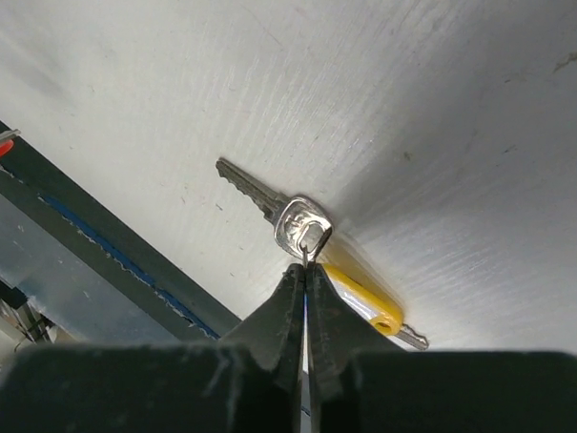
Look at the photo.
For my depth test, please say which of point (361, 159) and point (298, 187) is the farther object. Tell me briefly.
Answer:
Of point (361, 159) and point (298, 187), the one farther from the camera is point (298, 187).
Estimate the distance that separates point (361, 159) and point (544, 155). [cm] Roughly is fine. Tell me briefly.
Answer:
Measured in 3D, the distance from point (361, 159) to point (544, 155) is 5 cm.
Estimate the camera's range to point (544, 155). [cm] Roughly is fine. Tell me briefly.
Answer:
Looking through the camera, point (544, 155) is about 9 cm away.
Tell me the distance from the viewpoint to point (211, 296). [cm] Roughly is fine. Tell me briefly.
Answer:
The camera is separated from point (211, 296) by 26 cm.
